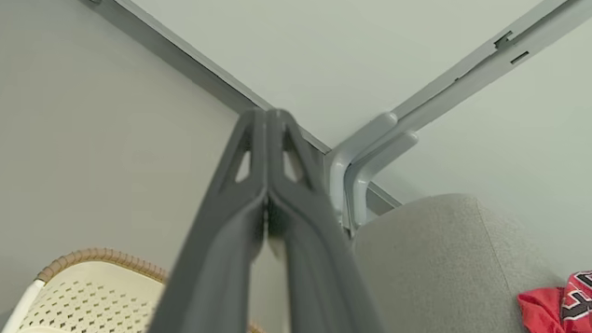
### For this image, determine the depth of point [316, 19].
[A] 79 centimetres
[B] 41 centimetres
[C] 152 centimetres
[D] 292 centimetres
A

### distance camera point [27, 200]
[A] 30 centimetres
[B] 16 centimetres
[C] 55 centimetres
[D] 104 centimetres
C

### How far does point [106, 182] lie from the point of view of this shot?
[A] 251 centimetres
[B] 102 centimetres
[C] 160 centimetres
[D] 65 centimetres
D

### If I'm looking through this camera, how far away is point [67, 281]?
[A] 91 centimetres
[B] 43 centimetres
B

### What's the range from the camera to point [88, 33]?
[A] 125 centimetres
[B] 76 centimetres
B

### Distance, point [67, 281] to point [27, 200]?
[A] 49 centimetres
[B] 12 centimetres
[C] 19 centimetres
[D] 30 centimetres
C

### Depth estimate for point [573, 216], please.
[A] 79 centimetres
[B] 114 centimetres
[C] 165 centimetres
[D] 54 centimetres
B

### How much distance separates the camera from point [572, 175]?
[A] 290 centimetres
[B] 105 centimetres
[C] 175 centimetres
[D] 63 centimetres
B

